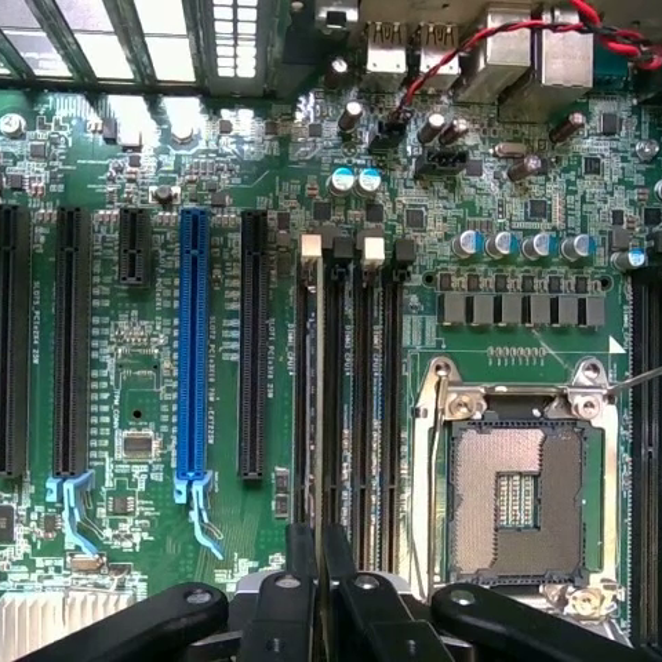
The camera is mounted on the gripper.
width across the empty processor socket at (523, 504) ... 4.8 cm
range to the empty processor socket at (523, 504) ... 19.5 cm
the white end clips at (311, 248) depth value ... 17.5 cm
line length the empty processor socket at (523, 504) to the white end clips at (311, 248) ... 12.0 cm
